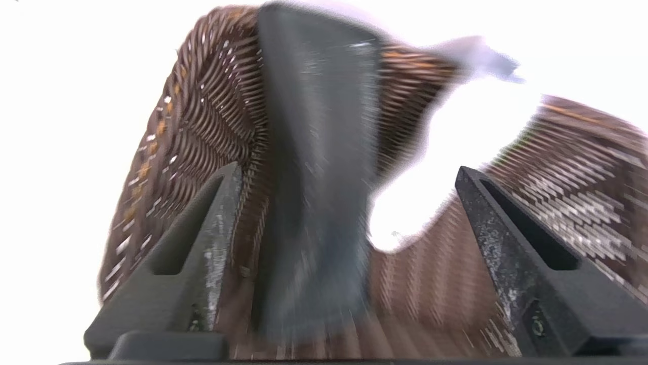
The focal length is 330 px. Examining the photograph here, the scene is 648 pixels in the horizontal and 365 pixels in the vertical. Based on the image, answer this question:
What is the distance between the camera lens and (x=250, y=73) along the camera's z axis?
230 mm

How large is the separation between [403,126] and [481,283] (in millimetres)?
147

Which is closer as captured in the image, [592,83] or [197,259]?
[197,259]

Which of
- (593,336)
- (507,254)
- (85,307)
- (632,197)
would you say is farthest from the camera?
(85,307)

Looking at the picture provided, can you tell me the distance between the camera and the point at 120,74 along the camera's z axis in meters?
0.294

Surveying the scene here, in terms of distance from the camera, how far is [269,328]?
17.8 centimetres

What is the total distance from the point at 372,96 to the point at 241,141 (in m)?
0.125

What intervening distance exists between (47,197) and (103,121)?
7.5cm

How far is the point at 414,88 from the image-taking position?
0.707 feet

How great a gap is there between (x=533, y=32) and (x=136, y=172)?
0.410 metres

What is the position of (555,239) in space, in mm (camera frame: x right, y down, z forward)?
(61, 14, 85)

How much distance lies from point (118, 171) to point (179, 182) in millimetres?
118

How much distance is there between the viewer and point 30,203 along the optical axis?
0.852 ft

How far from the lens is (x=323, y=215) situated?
178 millimetres

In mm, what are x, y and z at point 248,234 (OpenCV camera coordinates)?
(-60, 40, 263)

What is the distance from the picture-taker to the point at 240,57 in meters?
0.215

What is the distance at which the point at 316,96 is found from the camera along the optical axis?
6.76 inches

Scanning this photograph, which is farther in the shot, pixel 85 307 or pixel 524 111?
pixel 85 307

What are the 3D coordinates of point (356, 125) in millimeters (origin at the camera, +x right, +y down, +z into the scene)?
(18, -33, 182)

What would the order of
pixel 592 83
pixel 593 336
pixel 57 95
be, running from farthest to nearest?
pixel 592 83 > pixel 57 95 > pixel 593 336

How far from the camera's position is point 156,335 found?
0.059 meters

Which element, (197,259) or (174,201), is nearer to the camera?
(197,259)

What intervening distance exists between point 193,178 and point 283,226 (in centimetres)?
7.2
